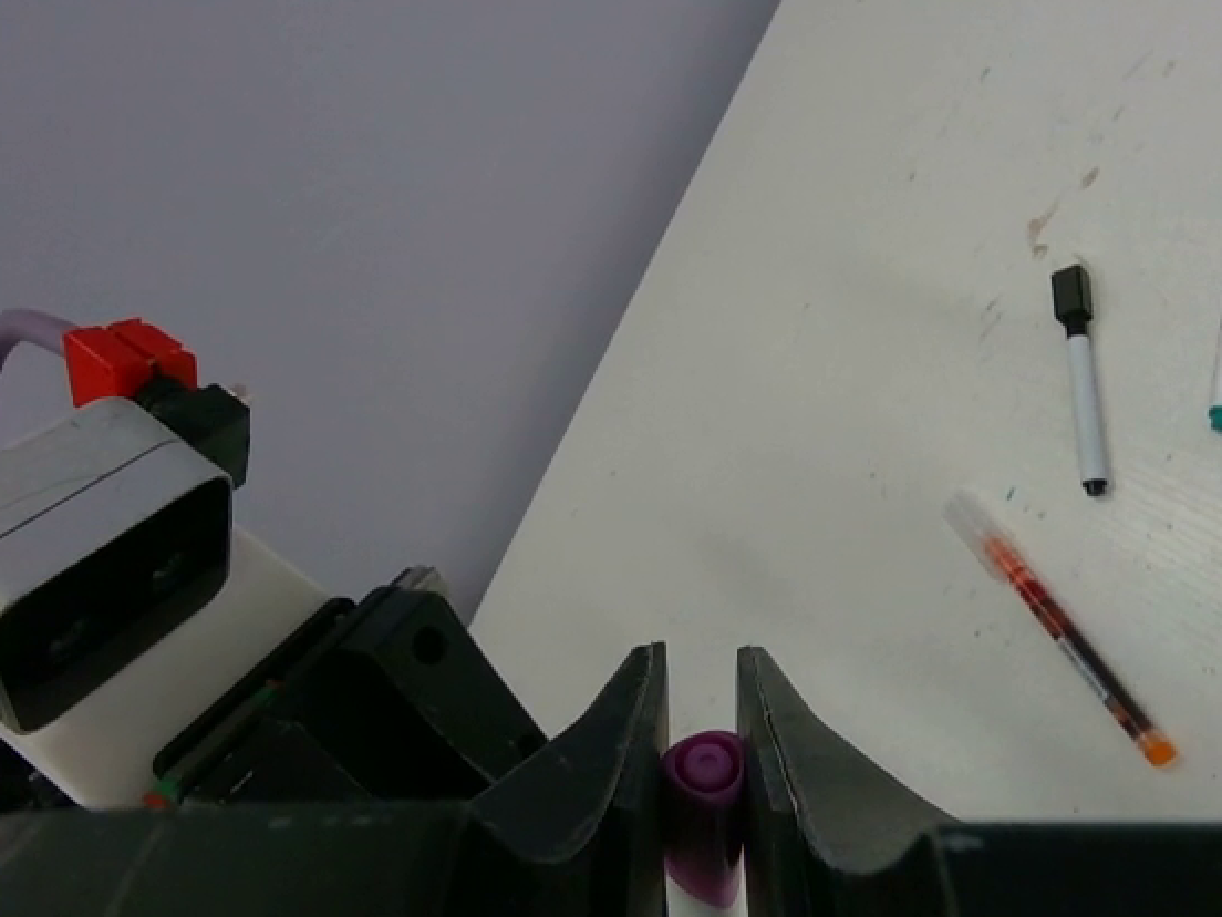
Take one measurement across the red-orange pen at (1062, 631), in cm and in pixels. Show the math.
Physical size ≈ 14.4 cm
Opposite edges: (952, 500), (1171, 761)
Apparent size = sqrt((1171 - 952)^2 + (761 - 500)^2) = 341 px
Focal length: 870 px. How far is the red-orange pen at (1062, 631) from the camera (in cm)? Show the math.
Distance = focal length * physical size / apparent size = 870 * 14.4 / 341 = 36.7 cm
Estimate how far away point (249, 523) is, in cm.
61.4
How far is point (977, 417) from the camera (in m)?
0.410
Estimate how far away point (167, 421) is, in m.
0.140
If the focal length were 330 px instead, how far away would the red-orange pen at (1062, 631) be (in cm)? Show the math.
Distance = focal length * physical size / apparent size = 330 * 14.4 / 341 = 13.9 cm
